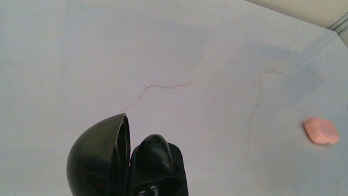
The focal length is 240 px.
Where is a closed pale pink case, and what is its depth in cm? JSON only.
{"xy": [320, 131], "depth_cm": 37.3}
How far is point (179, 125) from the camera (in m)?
0.286
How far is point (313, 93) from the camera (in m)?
0.470
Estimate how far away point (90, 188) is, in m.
0.064
